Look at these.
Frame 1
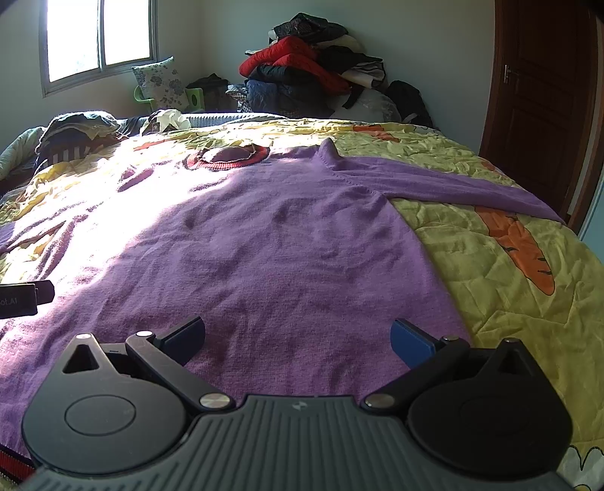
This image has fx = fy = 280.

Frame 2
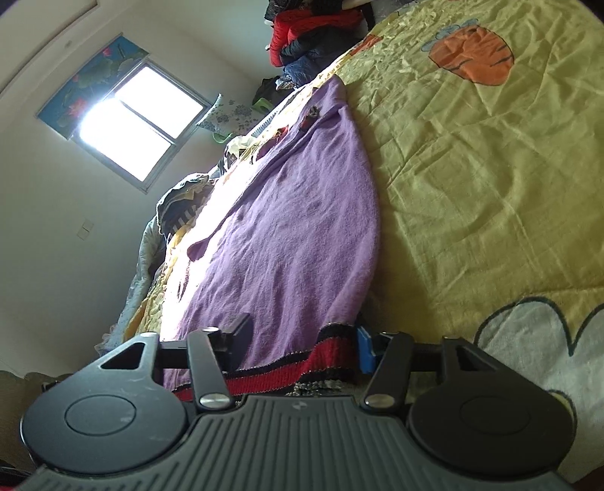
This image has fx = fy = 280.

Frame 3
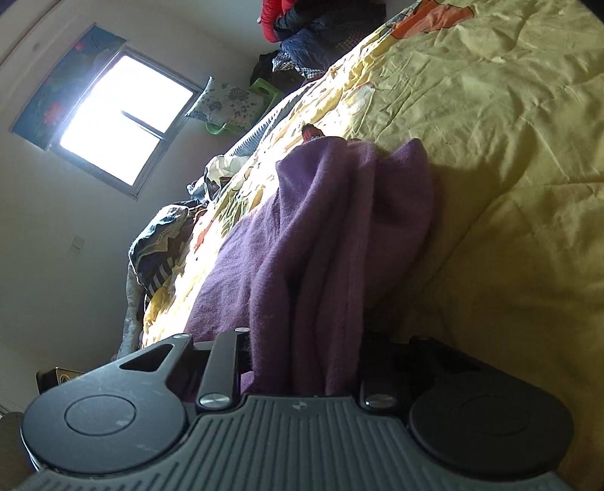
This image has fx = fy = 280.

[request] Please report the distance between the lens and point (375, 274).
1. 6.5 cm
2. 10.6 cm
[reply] 2. 10.6 cm
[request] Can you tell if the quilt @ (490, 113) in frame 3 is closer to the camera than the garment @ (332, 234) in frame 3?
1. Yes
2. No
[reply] 2. No
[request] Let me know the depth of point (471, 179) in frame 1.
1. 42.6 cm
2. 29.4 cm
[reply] 1. 42.6 cm
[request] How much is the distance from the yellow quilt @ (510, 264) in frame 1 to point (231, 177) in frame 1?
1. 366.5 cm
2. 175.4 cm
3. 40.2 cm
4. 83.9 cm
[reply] 3. 40.2 cm
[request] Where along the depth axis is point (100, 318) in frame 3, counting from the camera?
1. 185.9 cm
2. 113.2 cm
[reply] 1. 185.9 cm
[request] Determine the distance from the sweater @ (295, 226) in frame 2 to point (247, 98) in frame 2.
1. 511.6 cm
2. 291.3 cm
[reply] 2. 291.3 cm
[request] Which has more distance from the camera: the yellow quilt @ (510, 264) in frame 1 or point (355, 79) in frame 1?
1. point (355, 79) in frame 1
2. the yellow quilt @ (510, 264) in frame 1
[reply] 1. point (355, 79) in frame 1
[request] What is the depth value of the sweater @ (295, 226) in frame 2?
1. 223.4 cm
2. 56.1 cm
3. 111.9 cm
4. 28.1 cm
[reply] 4. 28.1 cm
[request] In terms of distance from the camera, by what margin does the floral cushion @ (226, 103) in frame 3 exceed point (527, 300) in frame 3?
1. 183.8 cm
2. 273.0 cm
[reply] 1. 183.8 cm
